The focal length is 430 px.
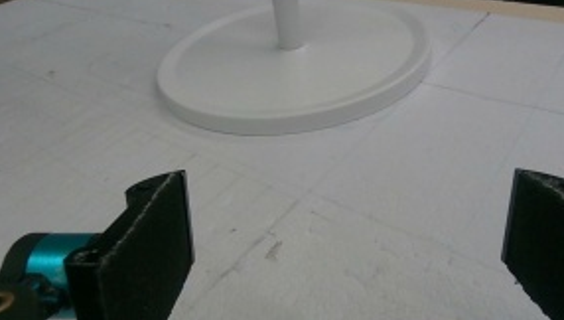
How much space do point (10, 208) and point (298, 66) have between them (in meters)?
0.194

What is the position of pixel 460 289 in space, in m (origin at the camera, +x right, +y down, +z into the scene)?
(0.067, 0.049, 0.156)

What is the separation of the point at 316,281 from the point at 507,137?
0.133 meters

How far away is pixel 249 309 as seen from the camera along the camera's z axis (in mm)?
164

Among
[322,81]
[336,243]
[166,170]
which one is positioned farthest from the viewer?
[322,81]

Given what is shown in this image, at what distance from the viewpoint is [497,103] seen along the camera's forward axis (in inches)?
9.77

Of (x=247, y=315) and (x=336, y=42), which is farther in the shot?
(x=336, y=42)

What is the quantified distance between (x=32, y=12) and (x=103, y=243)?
59.6 centimetres

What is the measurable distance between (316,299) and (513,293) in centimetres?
7.3

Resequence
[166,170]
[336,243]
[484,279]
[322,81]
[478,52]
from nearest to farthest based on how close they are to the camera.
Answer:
[484,279]
[336,243]
[166,170]
[322,81]
[478,52]

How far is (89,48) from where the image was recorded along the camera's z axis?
42.4cm

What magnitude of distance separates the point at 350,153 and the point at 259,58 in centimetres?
12.5

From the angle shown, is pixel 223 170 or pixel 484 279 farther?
pixel 223 170

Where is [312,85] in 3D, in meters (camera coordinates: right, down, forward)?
(0.020, -0.047, 0.274)

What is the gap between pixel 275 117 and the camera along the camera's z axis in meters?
0.252

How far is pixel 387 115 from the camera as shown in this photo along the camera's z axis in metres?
0.256

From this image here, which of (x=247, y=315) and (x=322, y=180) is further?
(x=322, y=180)

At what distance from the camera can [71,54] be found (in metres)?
0.418

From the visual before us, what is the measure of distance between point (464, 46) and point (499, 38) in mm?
29

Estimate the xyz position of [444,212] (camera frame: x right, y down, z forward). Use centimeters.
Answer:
(7.3, 2.3, 18.7)

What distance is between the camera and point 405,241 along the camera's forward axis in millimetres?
178

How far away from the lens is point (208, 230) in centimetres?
20.3

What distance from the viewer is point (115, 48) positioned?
41.3 centimetres
